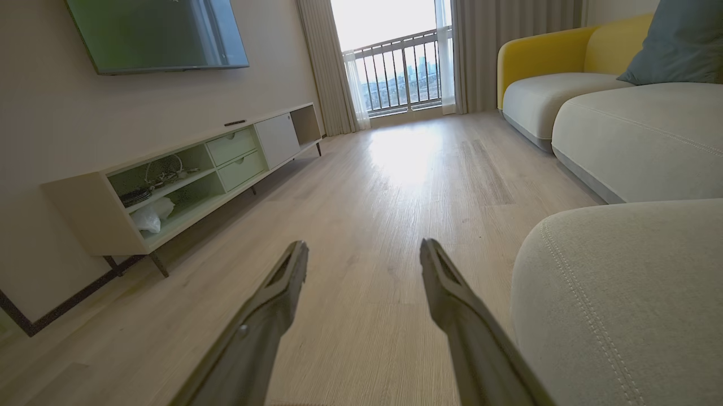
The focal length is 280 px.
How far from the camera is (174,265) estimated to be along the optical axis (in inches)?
50.52

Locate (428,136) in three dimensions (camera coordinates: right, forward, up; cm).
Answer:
(60.4, 247.5, 58.3)

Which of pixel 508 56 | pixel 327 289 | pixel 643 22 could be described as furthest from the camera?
pixel 508 56

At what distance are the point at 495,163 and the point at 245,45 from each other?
6.838ft

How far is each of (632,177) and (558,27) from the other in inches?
108.07

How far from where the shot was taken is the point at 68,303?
1.111 meters

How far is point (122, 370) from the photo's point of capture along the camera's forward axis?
2.568ft

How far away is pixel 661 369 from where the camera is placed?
0.216 meters

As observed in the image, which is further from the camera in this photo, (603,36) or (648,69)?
(603,36)

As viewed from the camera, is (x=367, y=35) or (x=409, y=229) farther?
(x=367, y=35)

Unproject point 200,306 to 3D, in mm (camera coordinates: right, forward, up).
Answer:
(-562, 975, -365)

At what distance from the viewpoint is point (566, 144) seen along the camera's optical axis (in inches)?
47.93

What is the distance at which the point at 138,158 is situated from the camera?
110.1 centimetres

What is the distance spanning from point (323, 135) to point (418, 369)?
3.180 m

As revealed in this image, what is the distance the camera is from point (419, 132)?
2676 millimetres

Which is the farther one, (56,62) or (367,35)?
(367,35)

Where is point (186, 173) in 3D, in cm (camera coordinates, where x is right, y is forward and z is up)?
(-87.3, 139.7, 14.5)

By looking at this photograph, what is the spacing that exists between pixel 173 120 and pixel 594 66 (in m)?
2.738

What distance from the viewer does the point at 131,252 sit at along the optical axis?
111.0cm

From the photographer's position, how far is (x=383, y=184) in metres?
1.659

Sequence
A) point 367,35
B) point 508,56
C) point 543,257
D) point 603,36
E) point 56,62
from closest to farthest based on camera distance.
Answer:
point 543,257
point 56,62
point 603,36
point 508,56
point 367,35

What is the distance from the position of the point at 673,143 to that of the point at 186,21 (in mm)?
2245
